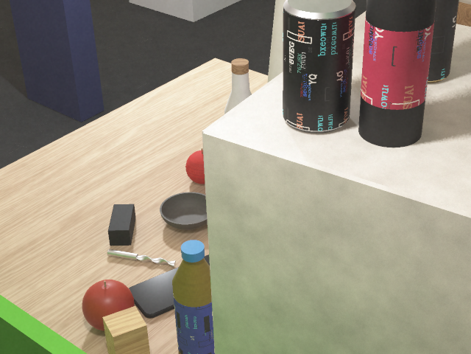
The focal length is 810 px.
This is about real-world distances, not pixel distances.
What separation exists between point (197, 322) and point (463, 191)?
1.580 ft

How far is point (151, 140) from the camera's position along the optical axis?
1.633 m

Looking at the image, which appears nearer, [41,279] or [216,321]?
[216,321]

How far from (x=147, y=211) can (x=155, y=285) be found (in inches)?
8.32

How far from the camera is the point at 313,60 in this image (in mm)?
734

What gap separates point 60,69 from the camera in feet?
10.313

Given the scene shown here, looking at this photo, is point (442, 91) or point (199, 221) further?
point (199, 221)

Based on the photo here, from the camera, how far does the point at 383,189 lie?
694mm

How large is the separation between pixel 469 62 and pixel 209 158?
0.325 metres

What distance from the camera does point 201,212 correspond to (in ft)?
4.626

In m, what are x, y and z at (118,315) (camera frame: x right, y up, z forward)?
(-0.161, -0.189, 1.105)

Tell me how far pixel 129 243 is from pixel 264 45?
101.58 inches

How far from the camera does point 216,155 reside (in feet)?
2.586

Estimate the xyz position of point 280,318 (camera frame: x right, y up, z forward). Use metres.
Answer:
(0.048, -0.148, 0.850)

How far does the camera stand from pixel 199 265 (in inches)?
40.78

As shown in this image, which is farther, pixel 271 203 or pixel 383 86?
pixel 271 203

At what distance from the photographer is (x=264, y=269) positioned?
2.716 ft
